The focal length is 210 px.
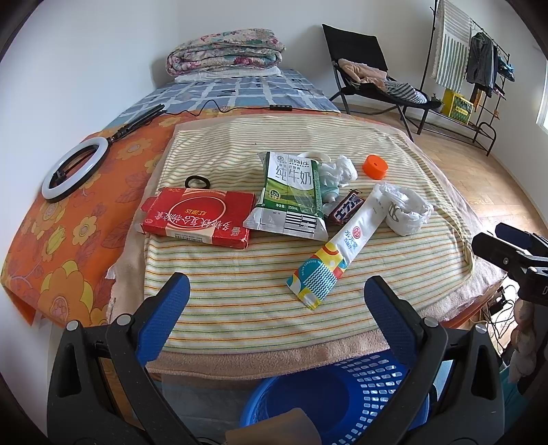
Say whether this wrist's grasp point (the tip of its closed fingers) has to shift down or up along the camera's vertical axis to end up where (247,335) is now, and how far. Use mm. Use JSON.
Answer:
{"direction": "down", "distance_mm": 78}

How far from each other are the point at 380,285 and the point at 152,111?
0.726m

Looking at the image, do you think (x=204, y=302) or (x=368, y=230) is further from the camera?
(x=368, y=230)

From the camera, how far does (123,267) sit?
0.671 feet

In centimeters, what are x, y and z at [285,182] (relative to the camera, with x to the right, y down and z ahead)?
(1.4, -4.3, 26.7)

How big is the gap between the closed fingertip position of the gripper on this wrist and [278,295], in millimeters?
89

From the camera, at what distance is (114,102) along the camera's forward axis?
67.5 centimetres

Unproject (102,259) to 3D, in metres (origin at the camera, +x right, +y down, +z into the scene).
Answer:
(-0.246, 0.062, 0.222)

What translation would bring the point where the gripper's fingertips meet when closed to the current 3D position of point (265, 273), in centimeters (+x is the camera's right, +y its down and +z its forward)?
(-1.0, 2.7, 9.2)

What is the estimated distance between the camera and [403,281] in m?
0.217

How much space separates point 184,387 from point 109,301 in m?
0.129

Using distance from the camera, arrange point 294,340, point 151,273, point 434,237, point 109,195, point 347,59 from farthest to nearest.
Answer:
point 347,59, point 109,195, point 434,237, point 151,273, point 294,340

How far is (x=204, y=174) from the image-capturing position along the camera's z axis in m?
0.325

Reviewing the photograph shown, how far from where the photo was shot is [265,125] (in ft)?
1.488

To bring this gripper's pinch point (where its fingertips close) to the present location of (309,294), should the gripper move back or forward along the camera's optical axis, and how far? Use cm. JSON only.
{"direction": "forward", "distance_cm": 7.3}

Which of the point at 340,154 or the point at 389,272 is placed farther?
the point at 340,154

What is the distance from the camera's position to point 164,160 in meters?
0.366

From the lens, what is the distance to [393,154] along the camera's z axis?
419mm

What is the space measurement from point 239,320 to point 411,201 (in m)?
0.263

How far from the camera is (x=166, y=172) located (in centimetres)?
33.1

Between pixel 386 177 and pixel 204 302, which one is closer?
pixel 204 302

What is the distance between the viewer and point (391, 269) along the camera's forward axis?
0.754 ft

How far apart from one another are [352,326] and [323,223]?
0.122 m

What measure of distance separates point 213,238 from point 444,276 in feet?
1.033

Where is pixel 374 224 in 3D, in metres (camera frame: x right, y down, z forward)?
(0.130, 0.011, 0.253)

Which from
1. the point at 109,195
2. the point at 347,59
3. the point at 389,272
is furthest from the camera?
the point at 347,59

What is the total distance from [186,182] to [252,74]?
45.54 inches
